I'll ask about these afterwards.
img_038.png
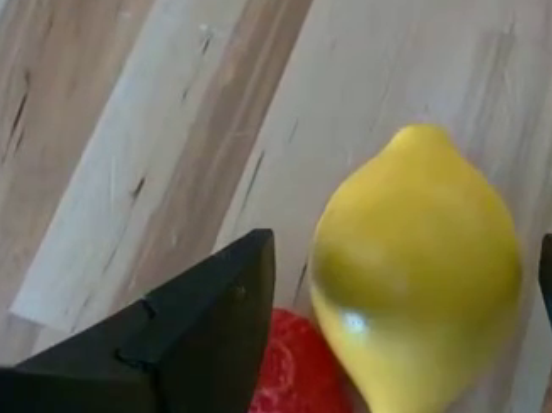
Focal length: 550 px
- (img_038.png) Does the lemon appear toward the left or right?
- right
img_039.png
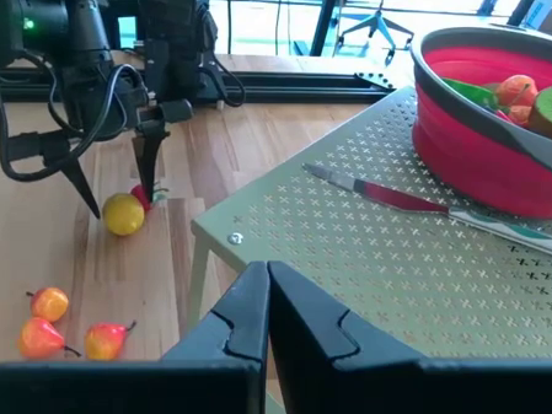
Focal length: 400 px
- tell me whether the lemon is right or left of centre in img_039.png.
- left
